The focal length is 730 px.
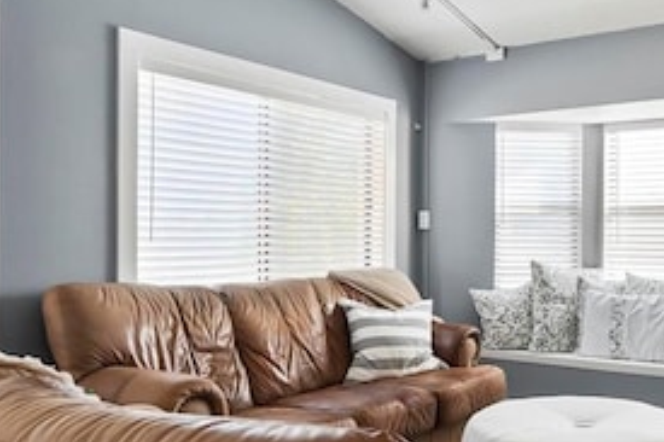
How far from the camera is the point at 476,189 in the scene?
16.9 ft

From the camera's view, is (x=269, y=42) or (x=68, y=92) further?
(x=269, y=42)

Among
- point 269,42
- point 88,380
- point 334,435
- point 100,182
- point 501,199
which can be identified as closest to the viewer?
point 334,435

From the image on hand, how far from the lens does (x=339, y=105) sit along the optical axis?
468 cm

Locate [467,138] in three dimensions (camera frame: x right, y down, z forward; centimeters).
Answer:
(99, -59, 521)

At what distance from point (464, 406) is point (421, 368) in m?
0.37

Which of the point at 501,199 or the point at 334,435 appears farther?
the point at 501,199

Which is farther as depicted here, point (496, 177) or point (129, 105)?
point (496, 177)

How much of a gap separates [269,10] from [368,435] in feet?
12.2

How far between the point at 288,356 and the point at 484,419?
1.22m

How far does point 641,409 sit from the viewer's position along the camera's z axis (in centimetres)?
274

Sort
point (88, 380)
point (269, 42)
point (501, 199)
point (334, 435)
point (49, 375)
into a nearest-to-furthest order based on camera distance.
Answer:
point (334, 435) < point (49, 375) < point (88, 380) < point (269, 42) < point (501, 199)

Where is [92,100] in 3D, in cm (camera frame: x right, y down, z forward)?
(-104, -53, 349)

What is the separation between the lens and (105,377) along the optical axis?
2.88m

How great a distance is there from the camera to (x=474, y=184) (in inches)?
203

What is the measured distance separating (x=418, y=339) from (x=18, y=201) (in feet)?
6.56

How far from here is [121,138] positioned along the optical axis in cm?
356

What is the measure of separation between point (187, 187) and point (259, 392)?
1149mm

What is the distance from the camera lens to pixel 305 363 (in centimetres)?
370

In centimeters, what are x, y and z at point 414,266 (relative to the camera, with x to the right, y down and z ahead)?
(62, 34, 527)

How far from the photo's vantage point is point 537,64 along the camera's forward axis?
4737 millimetres

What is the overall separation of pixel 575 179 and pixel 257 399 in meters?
2.78

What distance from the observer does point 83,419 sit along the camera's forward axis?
110 centimetres
